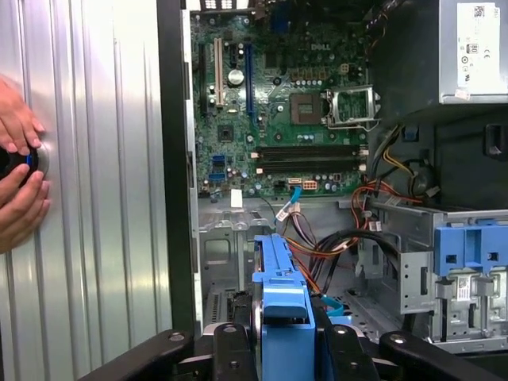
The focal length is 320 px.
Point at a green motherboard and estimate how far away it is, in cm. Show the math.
Location: (265, 143)
Opposite edges: (279, 30), (279, 194)
Span in pixels = 194 - 30 = 164 px
Real span: about 22.1 cm
Depth = focal length * real span / span in pixels = 320 * 22.1 / 164 = 43.1 cm
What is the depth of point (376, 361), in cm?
10.2
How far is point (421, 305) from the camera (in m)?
0.305
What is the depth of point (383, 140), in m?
0.449
